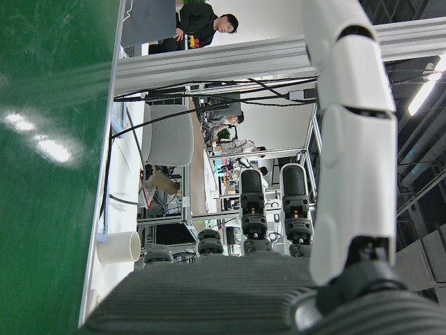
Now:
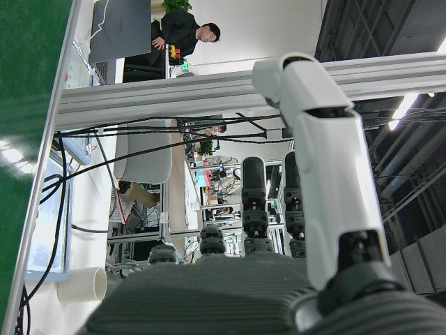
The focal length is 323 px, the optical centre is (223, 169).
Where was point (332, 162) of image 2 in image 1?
moved
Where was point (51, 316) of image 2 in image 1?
[93, 272]
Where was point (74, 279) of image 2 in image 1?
[113, 241]
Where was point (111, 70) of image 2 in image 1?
[138, 53]
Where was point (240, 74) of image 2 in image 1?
[267, 41]
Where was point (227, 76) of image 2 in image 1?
[253, 44]
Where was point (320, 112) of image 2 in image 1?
moved
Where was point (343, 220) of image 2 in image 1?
moved
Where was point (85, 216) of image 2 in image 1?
[119, 189]
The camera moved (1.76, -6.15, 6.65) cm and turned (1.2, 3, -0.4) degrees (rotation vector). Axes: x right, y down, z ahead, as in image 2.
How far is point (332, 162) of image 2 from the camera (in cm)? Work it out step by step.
In image 1: it moved, so can't triangulate
Estimated depth ≈ 10.3 cm
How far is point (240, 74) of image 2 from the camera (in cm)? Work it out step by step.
In image 1: (267, 41)
Lens distortion: small
Without the rotation = (267, 41) rotated by (-1.2, -3, 0.4) degrees = (250, 50)
Shift in y = 50 - 74 = -24 px
Pixels from centre = 50 - 169 = -119 px
Depth = (focal length · move down - pixels from centre · move ahead) / shift = (323 · (-6.15) - (-119) · 6.65) / (-24) = (-1986.45 - (-791.35)) / (-24) = -1195.1 / (-24) = 49.8 cm
